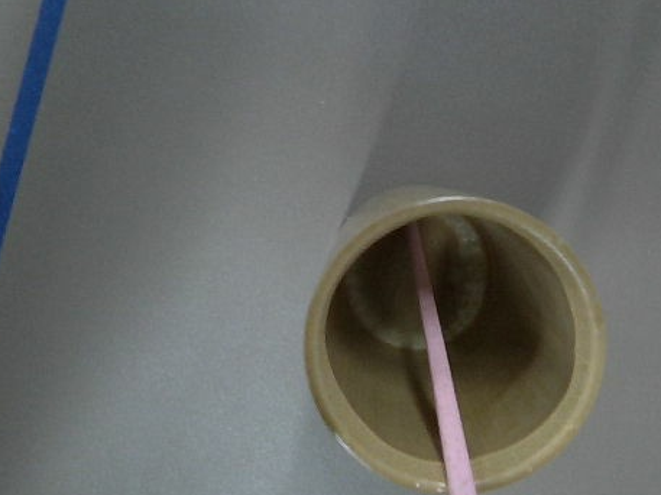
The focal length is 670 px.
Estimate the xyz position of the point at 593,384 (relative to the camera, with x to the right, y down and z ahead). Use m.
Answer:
(0.071, 0.037, 0.176)

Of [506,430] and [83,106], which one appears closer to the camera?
[506,430]

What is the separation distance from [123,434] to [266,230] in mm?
118

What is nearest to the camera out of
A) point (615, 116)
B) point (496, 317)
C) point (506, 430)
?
point (506, 430)

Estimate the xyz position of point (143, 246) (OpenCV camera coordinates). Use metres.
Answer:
(-0.084, 0.000, 0.308)

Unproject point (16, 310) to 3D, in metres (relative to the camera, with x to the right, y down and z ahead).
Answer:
(-0.143, 0.029, 0.315)

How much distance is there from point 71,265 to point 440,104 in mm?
181

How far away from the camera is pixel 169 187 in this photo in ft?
0.998

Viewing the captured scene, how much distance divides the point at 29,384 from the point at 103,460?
49 mm

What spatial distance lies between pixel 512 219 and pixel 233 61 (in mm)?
170

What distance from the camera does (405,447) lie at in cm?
18.8

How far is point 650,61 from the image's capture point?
0.286 metres

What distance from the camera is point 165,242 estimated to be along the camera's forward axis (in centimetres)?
30.8

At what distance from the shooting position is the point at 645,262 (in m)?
0.297

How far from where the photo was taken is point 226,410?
0.316m

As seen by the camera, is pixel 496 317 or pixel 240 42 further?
pixel 240 42

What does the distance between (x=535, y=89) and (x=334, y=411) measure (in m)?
0.181

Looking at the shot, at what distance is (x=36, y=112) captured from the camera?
11.92 inches

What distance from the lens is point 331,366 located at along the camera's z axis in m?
0.188

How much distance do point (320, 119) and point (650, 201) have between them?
153 mm

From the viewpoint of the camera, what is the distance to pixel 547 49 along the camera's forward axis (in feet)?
0.946

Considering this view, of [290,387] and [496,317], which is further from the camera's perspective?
[290,387]

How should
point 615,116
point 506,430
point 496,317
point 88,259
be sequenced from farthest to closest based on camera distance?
point 88,259 → point 615,116 → point 496,317 → point 506,430
